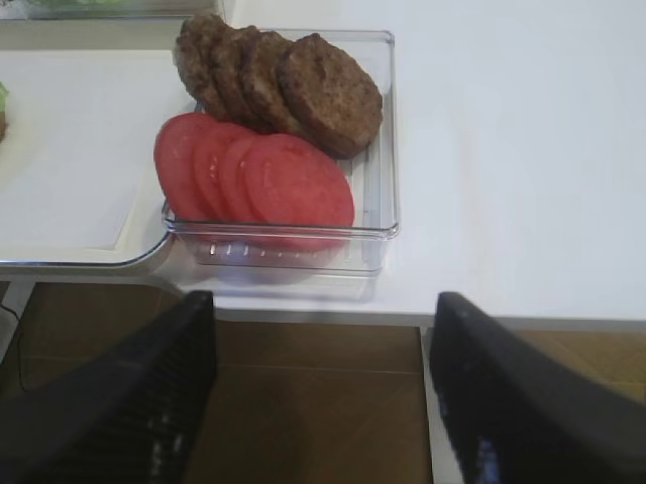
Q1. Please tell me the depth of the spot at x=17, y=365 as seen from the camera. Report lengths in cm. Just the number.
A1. 117.6

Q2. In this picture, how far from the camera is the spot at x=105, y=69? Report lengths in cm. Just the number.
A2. 43.2

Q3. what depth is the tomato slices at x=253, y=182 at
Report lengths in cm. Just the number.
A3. 28.7

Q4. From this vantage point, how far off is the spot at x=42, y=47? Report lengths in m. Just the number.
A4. 0.449

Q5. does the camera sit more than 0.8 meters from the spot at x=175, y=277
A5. No.

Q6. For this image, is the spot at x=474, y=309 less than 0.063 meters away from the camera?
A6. No.

